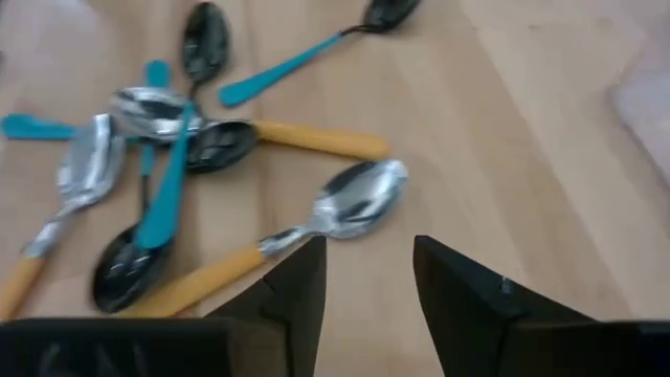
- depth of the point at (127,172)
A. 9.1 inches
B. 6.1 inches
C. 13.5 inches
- A
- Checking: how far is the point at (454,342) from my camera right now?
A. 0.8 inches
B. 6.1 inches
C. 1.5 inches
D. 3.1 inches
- D
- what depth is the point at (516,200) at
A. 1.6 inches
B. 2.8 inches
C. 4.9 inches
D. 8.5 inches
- D
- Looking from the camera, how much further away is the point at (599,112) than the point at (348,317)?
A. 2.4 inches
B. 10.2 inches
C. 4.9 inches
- A
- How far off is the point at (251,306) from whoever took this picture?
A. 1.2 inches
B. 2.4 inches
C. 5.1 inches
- B
